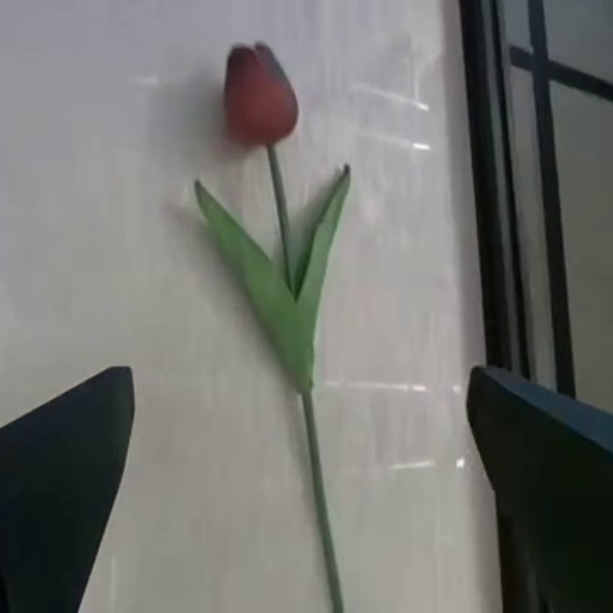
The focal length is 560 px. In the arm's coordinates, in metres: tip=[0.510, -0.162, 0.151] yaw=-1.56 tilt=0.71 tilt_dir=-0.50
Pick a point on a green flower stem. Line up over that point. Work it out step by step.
Green flower stem: pixel (274, 164)
Spot straight below the gripper: (158, 418)
Error right in the image ≈ 0.050 m
Error up in the image ≈ 0.124 m
Image right, in the arm's axes = (cos(yaw), sin(yaw)) = (cos(-1.56), sin(-1.56)) = (0.011, -1.000)
Image up, in the arm's axes = (-sin(yaw), cos(yaw)) = (1.000, 0.011)
Move = error right × image right + error up × image up = 0.050 × (0.011, -1.000) + 0.124 × (1.000, 0.011) = (0.125, -0.049) m
Target = tip + move = (0.510, -0.162) + (0.125, -0.049) = (0.635, -0.211) m
Length of the move = √(0.125² + (-0.049)²) = 0.134 m
Lined up before moving (within 0.02 m)? 0.134 ≥ 0.02, so no
